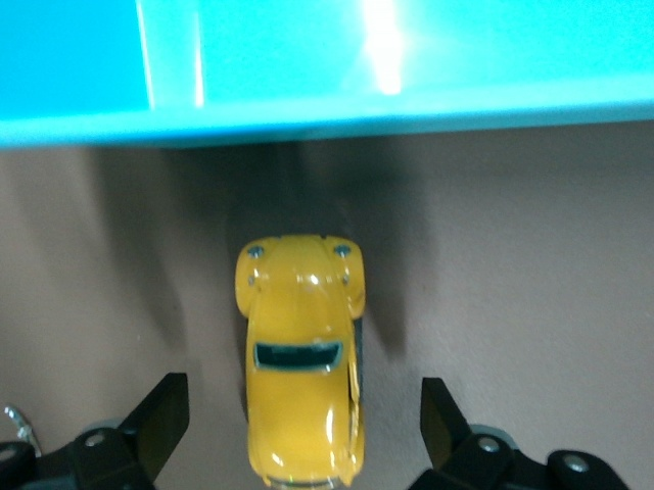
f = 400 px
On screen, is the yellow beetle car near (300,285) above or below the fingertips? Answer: above
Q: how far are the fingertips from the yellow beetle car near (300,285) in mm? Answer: 59 millimetres
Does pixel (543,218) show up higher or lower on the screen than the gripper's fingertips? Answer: higher
